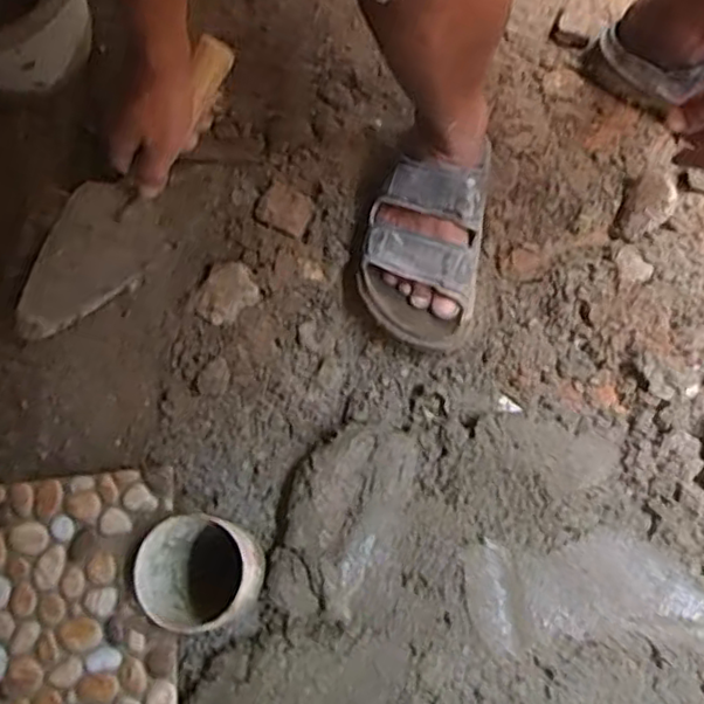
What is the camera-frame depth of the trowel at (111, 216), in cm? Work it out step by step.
Edge pixels: (234, 53), (25, 339)
True size across the view ~ 30.2 cm
Size in pixels = sqrt((234 - 25)**2 + (339 - 53)**2) = 354 px
Focal length ~ 740 px
Depth = focal length * true size / size in pixels = 740 * 30.2 / 354 = 63.1 cm
